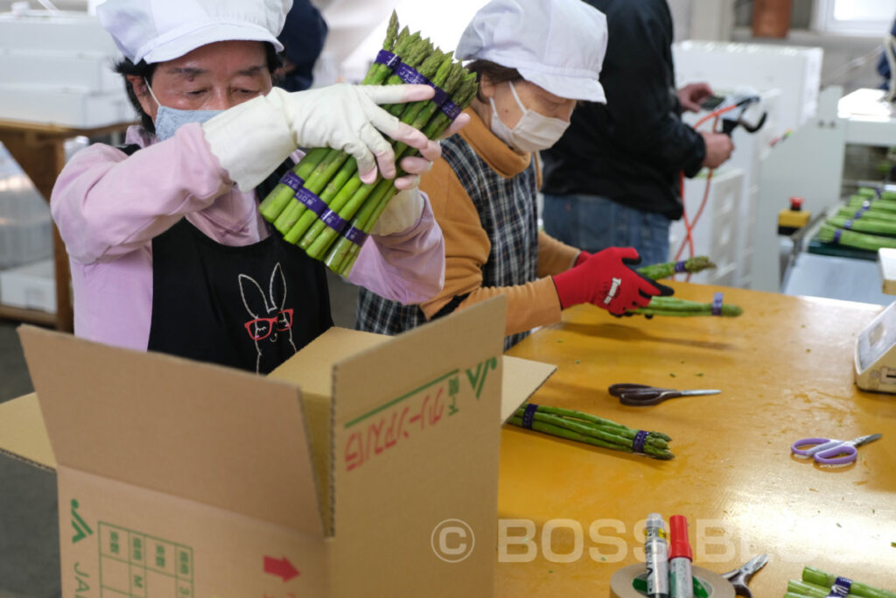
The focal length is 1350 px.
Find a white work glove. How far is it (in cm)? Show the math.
Position in the image: (315, 126)
Opposite edges: (206, 139), (458, 119)
Apparent size = sqrt((458 - 206)^2 + (139 - 119)^2) = 253 px
True size ≈ 27.1 cm
Depth = focal length * true size / apparent size = 1350 * 27.1 / 253 = 144.6 cm
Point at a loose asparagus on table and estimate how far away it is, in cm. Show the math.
Position in the image: (593, 431)
Opposite edges: (516, 412), (674, 455)
Apparent size = sqrt((674 - 516)^2 + (455 - 412)^2) = 164 px
True size ≈ 21.1 cm
Depth = focal length * true size / apparent size = 1350 * 21.1 / 164 = 173.7 cm
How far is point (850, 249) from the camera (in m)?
2.644
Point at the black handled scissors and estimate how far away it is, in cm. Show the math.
Position in the image: (651, 394)
Opposite edges: (610, 394), (720, 390)
Apparent size = sqrt((720 - 610)^2 + (394 - 390)^2) = 110 px
True size ≈ 15.3 cm
Depth = focal length * true size / apparent size = 1350 * 15.3 / 110 = 187.8 cm
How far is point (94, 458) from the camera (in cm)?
122.6
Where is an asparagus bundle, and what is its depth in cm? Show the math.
Position in the image: (332, 173)
Opposite edges: (298, 245), (444, 52)
Apparent size = sqrt((444 - 298)^2 + (245 - 52)^2) = 242 px
True size ≈ 27.4 cm
Depth = focal length * true size / apparent size = 1350 * 27.4 / 242 = 152.9 cm
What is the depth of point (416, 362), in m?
1.190
